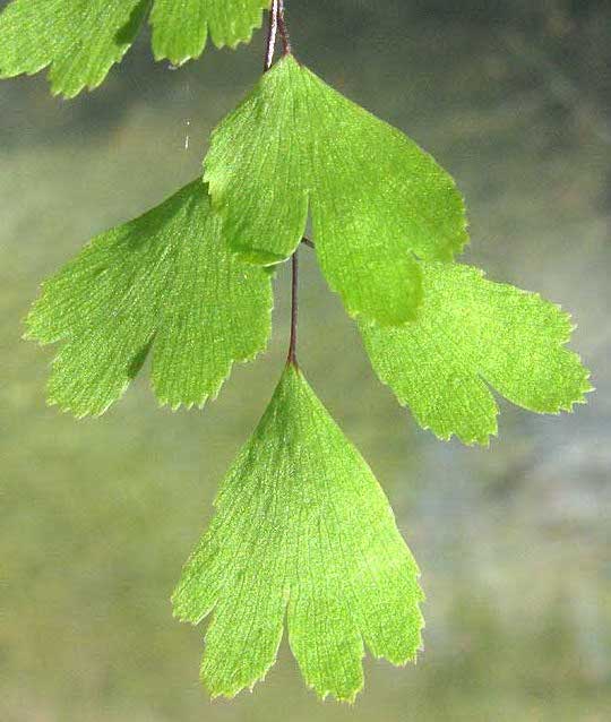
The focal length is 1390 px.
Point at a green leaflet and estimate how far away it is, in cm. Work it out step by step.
Pixel: (300, 558)
Opposite edges: (291, 366), (318, 694)
Span in the image = √((318 − 291)² + (694 − 366)²) = 329 px
Physical span ≈ 1.9 cm
Depth = focal length × physical span / span in the image = 1390 × 1.9 / 329 = 8.0 cm
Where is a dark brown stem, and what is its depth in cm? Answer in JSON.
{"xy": [293, 310], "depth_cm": 7.8}
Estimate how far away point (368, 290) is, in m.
0.068
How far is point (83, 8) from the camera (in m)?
0.075
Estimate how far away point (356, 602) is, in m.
0.079
